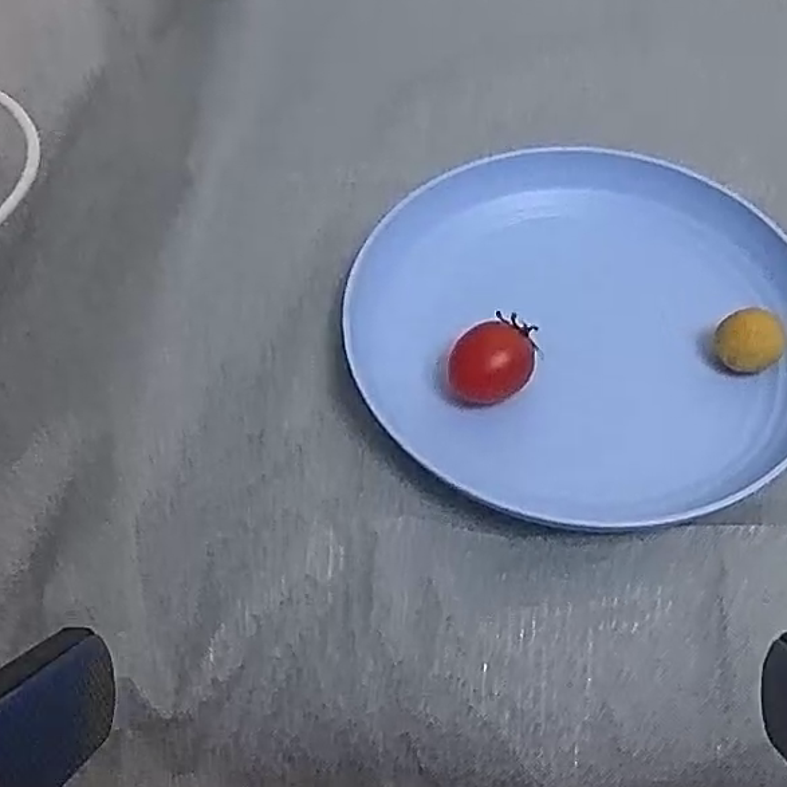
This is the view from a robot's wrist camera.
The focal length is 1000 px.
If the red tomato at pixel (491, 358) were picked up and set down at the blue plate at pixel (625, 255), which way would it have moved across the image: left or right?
right
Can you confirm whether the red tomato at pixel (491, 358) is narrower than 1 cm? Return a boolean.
false
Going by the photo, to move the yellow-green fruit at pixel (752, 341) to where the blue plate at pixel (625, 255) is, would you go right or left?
left
